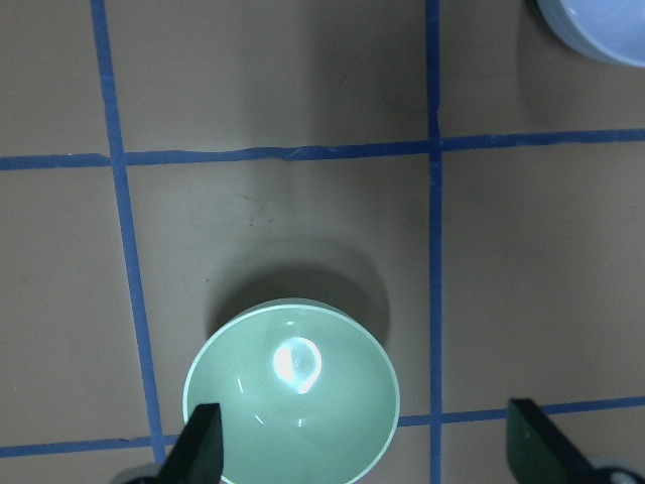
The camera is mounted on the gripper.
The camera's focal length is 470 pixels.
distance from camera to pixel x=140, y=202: 36 centimeters
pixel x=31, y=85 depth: 33 centimeters
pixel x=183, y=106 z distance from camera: 34 centimeters
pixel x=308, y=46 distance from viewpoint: 34 centimeters
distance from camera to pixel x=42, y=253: 36 centimeters
